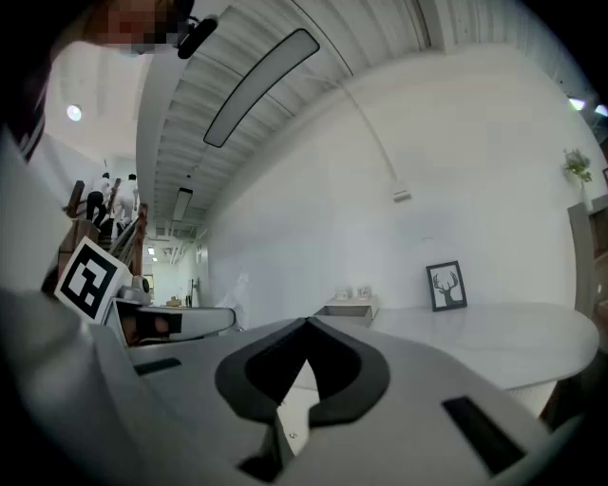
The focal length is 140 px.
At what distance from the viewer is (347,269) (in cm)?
78.9

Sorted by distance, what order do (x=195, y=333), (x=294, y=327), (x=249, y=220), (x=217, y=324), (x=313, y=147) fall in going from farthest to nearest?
1. (x=249, y=220)
2. (x=313, y=147)
3. (x=217, y=324)
4. (x=195, y=333)
5. (x=294, y=327)

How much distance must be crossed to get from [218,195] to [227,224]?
3.008ft

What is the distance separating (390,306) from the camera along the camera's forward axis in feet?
2.053

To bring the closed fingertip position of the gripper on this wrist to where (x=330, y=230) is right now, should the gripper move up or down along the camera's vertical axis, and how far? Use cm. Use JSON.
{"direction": "up", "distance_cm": 14.1}

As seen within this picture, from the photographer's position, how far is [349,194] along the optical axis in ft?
2.651

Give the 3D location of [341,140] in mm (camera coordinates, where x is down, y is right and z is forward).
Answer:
(-718, 249, 852)

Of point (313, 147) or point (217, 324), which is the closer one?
point (217, 324)

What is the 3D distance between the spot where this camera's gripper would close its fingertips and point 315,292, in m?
0.845

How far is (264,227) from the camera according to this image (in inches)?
50.77

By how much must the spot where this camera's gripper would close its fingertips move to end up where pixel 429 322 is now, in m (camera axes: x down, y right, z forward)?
(0.235, 0.466, 0.285)

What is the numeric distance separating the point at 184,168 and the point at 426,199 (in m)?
2.615

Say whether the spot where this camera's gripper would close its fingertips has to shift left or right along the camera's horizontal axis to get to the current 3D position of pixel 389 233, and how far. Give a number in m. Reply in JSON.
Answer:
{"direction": "right", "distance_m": 0.427}

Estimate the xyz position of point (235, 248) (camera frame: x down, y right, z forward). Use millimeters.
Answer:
(46, -857, 1643)

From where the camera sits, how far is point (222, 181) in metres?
2.054

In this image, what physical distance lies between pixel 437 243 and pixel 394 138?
0.627 m

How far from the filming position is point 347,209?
2.665 feet

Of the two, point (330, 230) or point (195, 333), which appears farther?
point (330, 230)

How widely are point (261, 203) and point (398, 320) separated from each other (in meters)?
1.394

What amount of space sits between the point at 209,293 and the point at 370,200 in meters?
2.828

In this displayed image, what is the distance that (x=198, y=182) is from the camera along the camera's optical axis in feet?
6.195

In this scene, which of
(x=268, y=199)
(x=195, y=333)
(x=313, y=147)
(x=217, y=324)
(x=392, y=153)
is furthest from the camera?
(x=268, y=199)

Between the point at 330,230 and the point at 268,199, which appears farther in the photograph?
the point at 268,199

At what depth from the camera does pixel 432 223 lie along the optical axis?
20.99 inches

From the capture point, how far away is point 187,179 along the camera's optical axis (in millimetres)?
1741

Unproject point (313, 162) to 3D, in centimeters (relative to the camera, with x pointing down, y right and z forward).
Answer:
(-61.6, 5.6, 99.3)

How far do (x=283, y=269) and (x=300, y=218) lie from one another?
1.346 feet
